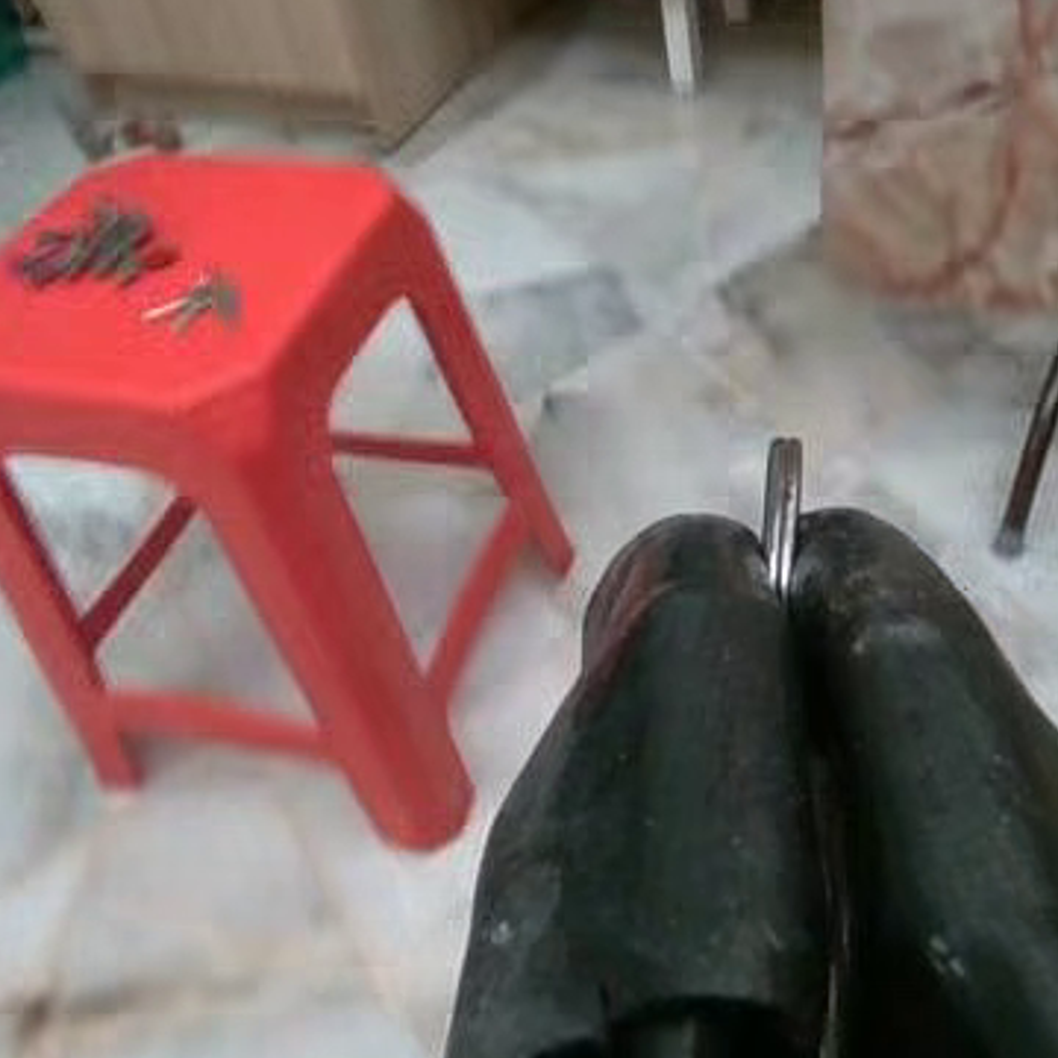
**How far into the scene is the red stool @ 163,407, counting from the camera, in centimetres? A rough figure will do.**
About 66 cm.

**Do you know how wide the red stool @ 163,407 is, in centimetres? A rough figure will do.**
About 39 cm.

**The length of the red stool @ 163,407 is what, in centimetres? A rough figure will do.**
About 56 cm.

